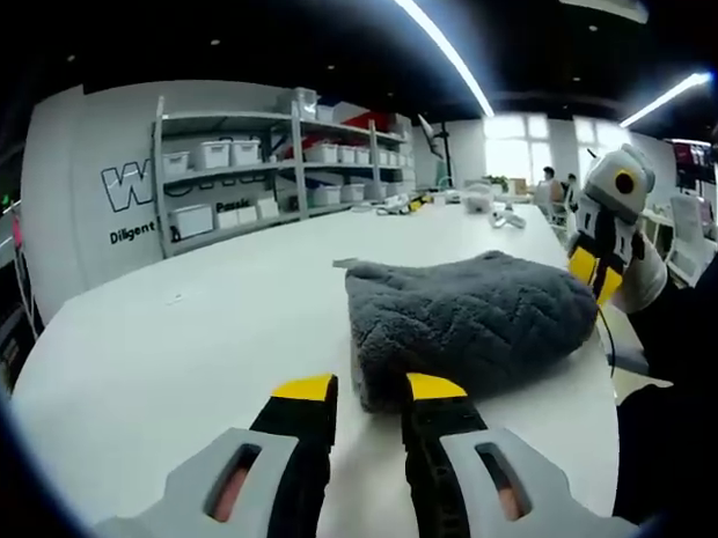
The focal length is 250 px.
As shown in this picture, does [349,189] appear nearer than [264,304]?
No

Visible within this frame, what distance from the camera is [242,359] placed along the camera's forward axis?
0.681 feet

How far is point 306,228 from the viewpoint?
1007 mm

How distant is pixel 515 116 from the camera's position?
3870 mm

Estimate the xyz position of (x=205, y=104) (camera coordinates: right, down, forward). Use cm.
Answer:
(-176.4, -186.1, 192.1)

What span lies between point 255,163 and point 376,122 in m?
3.420

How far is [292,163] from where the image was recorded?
2373 millimetres

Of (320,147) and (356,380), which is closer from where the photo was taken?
(356,380)

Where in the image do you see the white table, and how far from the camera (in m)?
(187, 337), 0.244 m

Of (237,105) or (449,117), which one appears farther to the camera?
(449,117)

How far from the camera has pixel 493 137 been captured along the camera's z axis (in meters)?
4.423

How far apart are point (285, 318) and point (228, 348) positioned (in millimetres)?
81

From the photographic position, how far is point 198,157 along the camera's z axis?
1.661m

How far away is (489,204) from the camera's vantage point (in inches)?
39.64

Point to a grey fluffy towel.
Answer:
[469,319]

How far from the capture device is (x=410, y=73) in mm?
2904

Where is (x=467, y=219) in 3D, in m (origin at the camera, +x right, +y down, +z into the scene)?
(0.422, -0.194, 0.883)

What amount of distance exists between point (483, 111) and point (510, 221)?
5.539 m

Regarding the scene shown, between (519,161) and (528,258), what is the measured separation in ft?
18.010
